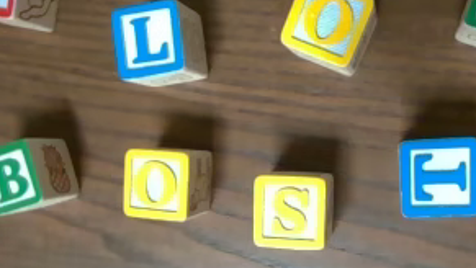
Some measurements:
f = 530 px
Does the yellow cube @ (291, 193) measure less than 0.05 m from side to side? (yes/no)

Yes.

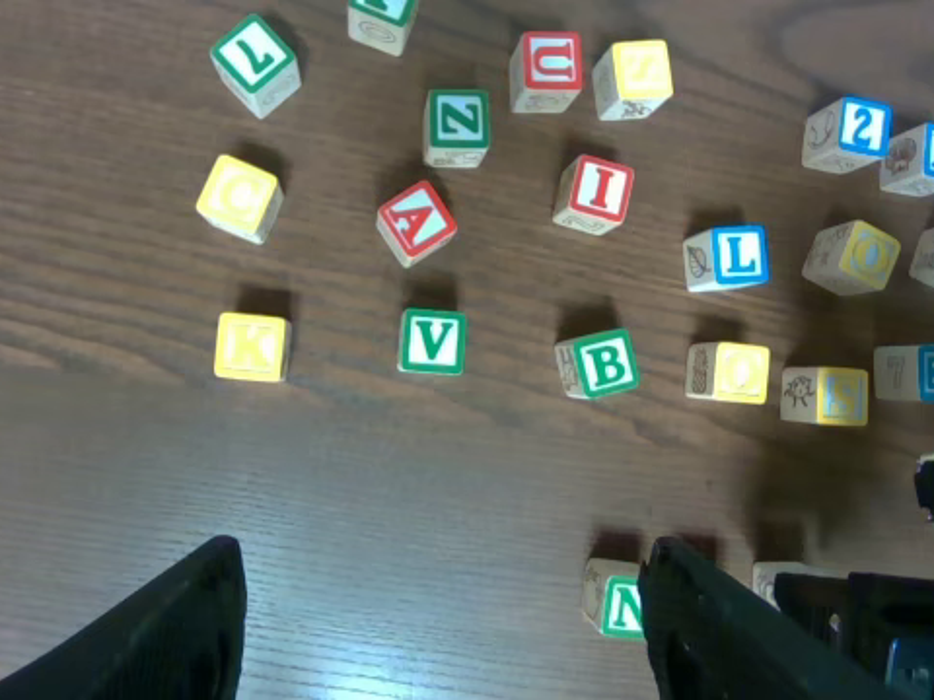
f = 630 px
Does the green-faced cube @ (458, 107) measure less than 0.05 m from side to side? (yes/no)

Yes.

